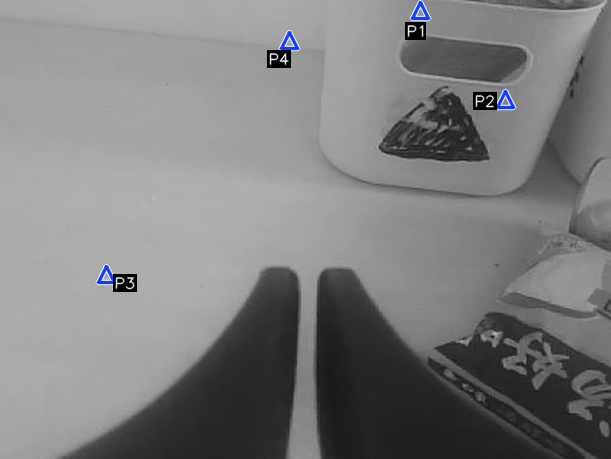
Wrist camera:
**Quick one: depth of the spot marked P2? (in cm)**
around 43.5 centimetres

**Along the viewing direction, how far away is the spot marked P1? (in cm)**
around 39.4 centimetres

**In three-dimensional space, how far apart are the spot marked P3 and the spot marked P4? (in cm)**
around 34.8 centimetres

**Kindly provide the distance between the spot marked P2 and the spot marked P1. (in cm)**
around 8.5 centimetres

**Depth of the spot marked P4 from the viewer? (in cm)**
around 66.4 centimetres

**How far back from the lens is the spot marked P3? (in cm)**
around 39.9 centimetres

